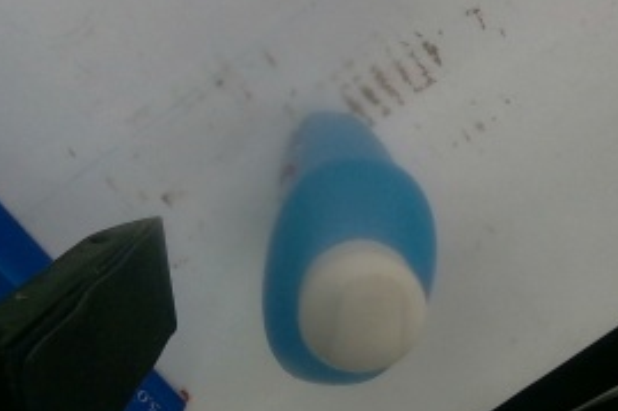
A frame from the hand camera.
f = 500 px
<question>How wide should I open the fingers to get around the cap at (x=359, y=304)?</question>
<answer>3.1 centimetres</answer>
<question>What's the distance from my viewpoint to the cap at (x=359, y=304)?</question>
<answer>Looks like 11.5 centimetres.</answer>
